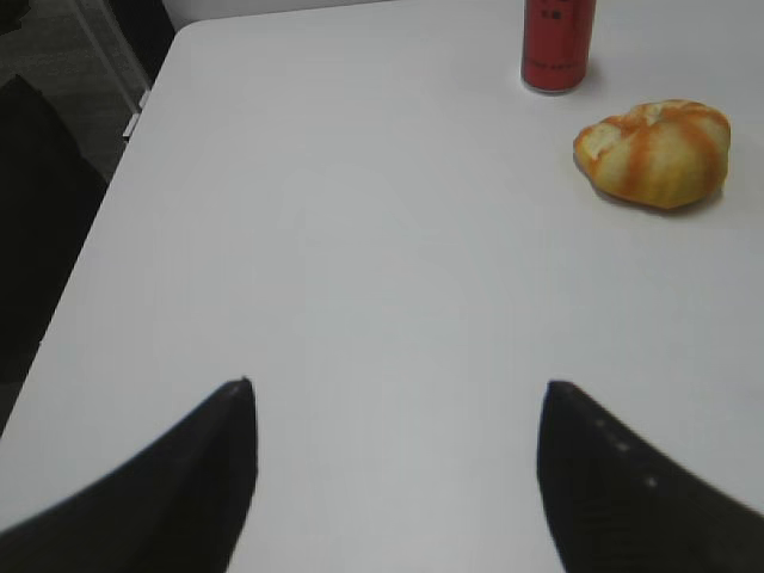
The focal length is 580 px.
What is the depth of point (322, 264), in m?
0.427
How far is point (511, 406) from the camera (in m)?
0.350
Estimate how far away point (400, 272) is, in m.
0.416
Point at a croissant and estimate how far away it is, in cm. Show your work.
Location: (657, 155)
Endpoints: (647, 104), (663, 208)
Size in pixels = sqrt((663 - 647)^2 + (208 - 104)^2) = 105 px
Actual size: about 7.7 cm
Depth = focal length * actual size / size in pixels = 580 * 7.7 / 105 = 42.5 cm
